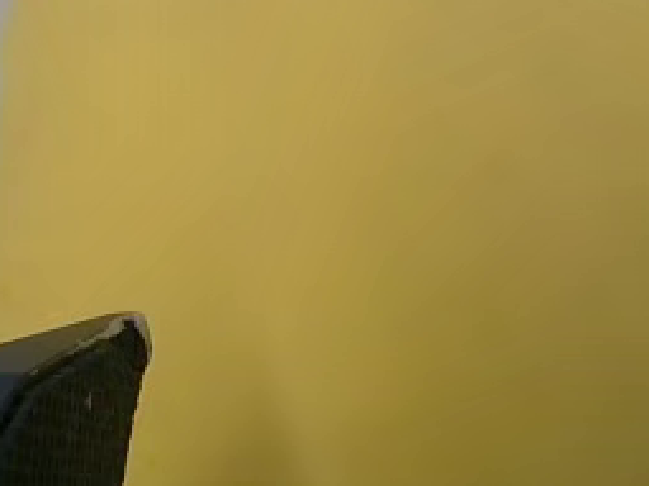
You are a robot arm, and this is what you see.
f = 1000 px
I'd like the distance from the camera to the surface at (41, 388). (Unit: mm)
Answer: Approx. 76 mm.
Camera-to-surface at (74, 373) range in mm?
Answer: Approx. 84 mm.
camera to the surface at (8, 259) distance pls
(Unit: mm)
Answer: Approx. 154 mm.
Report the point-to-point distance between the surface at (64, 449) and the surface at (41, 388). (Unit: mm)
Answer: Approx. 7 mm.
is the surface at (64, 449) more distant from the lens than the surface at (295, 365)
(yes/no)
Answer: No.
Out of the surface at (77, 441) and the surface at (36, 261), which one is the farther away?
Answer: The surface at (36, 261).
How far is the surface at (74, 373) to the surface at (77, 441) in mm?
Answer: Approx. 6 mm.
